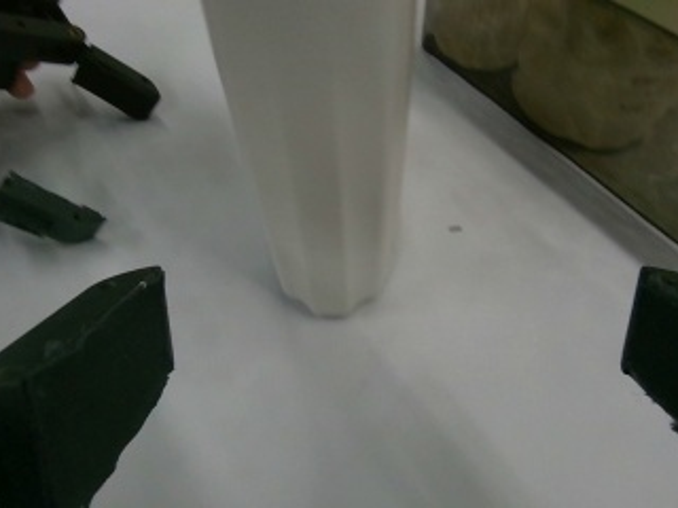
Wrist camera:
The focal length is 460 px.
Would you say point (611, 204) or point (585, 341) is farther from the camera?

Point (611, 204).

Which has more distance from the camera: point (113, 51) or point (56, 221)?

Point (113, 51).

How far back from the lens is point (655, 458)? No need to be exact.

Approximately 0.16 metres.

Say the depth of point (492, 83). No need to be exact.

Approximately 0.25 metres.

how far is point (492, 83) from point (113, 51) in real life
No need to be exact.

Approximately 0.24 metres.

